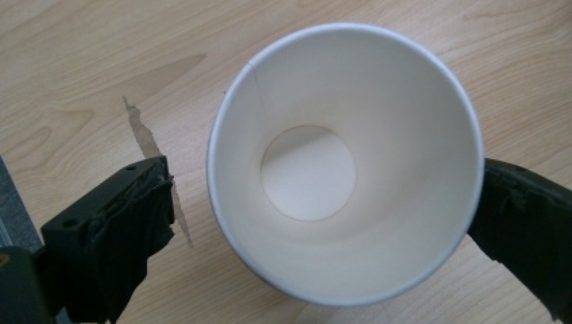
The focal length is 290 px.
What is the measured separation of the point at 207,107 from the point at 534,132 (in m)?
0.197

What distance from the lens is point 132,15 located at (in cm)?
17.2

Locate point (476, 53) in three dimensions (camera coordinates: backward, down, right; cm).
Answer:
(-18.0, -6.7, 11.8)

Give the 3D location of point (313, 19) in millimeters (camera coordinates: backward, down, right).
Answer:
(-177, -87, 17)

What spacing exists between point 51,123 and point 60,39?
4.9 cm

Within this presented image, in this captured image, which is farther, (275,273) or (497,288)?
(497,288)

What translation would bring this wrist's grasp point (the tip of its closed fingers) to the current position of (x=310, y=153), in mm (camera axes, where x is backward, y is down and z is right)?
(-56, -13, 5)

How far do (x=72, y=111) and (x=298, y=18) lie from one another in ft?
0.468

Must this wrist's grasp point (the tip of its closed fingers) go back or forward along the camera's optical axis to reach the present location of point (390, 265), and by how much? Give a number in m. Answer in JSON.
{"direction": "back", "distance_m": 0.027}

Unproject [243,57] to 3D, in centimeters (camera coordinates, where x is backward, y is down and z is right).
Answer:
(-17.3, -6.2, -2.5)

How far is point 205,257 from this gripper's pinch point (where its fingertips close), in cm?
8.6

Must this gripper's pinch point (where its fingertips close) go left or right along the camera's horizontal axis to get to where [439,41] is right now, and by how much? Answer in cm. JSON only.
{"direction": "right", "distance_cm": 8.5}

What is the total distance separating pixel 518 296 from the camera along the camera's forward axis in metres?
0.167

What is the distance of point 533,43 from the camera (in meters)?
0.182

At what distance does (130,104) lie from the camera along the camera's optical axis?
6.59 inches

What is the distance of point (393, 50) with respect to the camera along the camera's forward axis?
0.084m

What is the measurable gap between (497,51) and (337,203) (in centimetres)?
13.8

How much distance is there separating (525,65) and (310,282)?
7.75 inches

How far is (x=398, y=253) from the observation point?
0.091m

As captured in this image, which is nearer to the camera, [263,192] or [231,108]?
[231,108]

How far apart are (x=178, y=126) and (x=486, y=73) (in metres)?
0.188

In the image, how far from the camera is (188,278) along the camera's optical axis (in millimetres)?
161

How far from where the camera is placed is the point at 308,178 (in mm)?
168

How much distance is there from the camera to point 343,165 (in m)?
0.168

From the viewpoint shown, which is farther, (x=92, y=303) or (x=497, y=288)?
(x=497, y=288)
